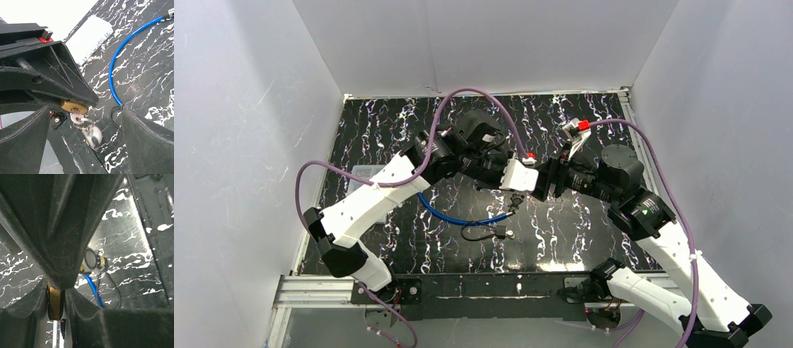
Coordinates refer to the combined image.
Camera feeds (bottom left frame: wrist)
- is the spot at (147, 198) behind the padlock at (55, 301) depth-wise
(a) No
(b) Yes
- (b) Yes
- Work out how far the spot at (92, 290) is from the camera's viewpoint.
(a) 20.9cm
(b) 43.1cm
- (b) 43.1cm
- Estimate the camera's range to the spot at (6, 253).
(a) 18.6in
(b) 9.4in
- (a) 18.6in
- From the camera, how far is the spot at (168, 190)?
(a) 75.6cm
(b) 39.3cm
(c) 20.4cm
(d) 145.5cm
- (b) 39.3cm
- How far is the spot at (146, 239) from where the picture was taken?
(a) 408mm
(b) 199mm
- (a) 408mm
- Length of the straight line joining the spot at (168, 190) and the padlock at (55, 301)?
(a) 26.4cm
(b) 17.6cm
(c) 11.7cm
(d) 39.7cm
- (d) 39.7cm
